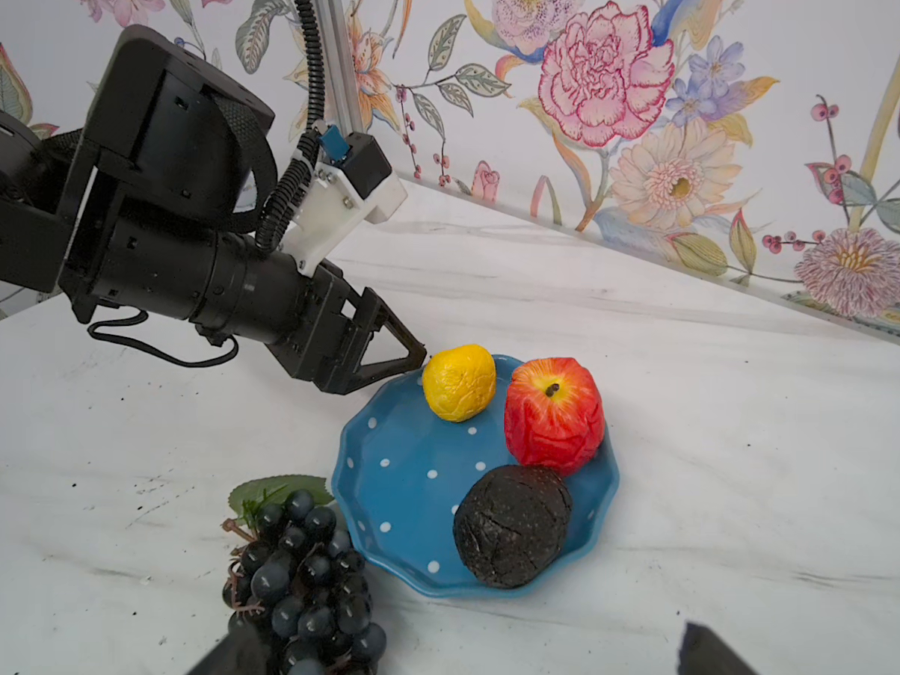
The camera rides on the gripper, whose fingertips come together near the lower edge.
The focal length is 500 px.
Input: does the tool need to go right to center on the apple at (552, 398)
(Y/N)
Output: Y.
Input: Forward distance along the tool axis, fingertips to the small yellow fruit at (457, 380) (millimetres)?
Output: 265 millimetres.
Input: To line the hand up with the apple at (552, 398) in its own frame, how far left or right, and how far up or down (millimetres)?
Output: The sideways and vertical offset from the gripper's axis to the apple at (552, 398) is 51 millimetres to the right and 64 millimetres down.
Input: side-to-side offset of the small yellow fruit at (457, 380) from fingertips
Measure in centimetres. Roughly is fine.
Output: Left 1 centimetre.
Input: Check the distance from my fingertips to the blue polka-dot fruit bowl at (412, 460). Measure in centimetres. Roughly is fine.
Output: 28 centimetres.
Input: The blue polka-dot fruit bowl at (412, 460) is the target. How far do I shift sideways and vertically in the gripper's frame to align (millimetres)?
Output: You'd move 44 millimetres to the left and 129 millimetres down.
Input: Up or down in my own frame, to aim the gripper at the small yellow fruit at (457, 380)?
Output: In gripper coordinates, the vertical direction toward the small yellow fruit at (457, 380) is down.
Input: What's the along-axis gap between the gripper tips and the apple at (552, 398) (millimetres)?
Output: 217 millimetres.
